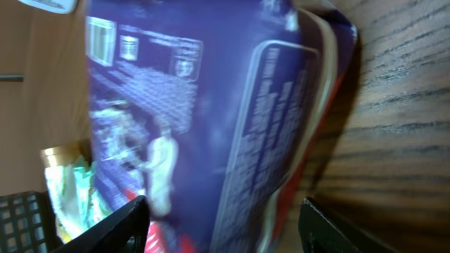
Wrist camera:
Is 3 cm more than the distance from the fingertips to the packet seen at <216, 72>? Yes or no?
no
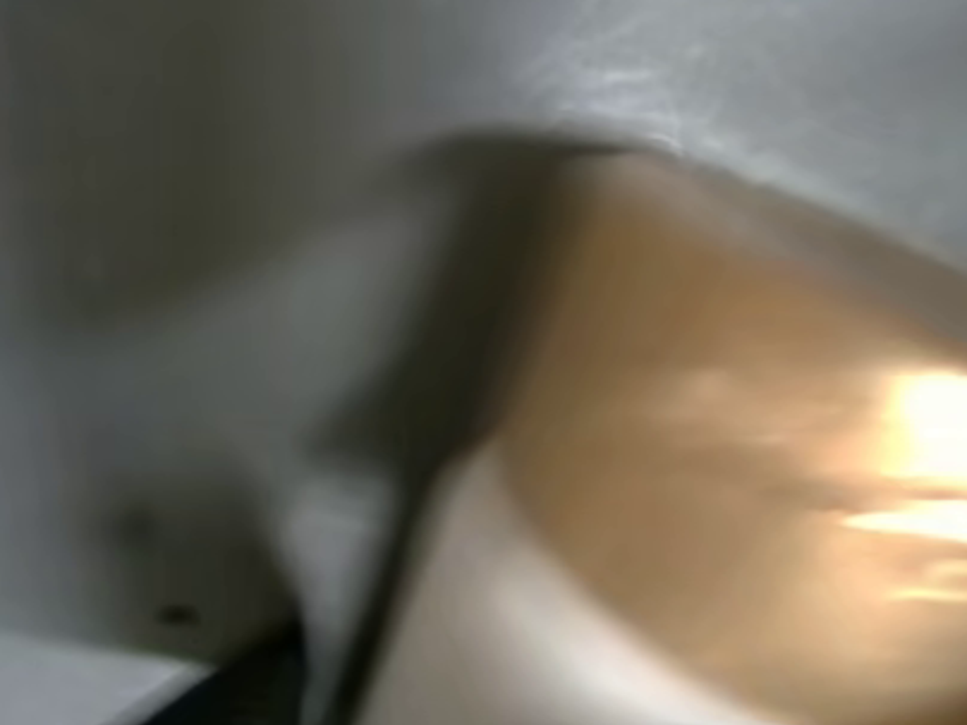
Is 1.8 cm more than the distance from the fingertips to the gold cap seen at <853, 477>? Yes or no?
no
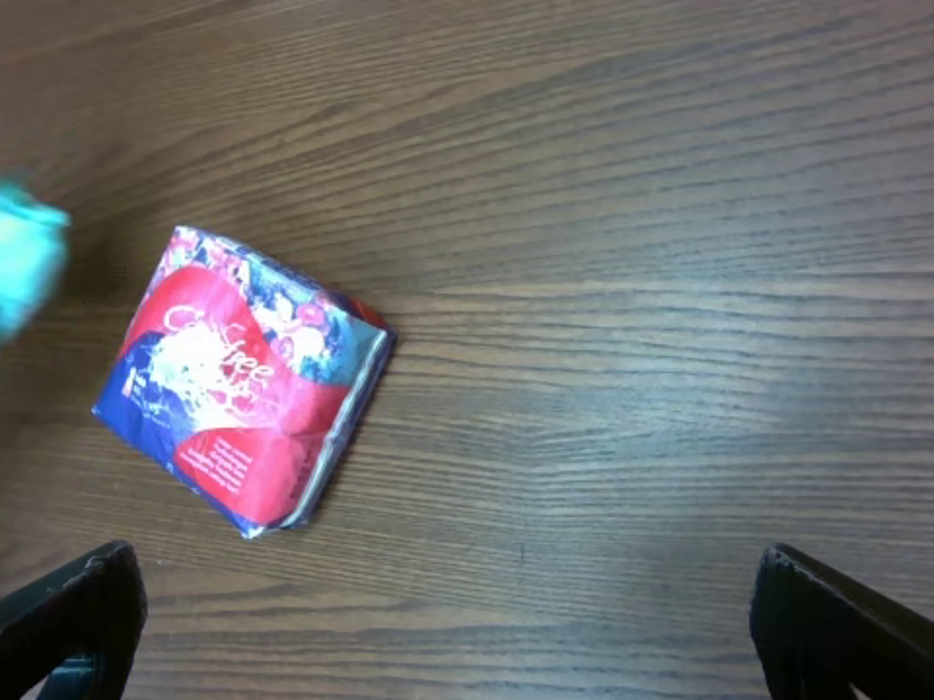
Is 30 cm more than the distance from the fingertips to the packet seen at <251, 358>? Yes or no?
yes
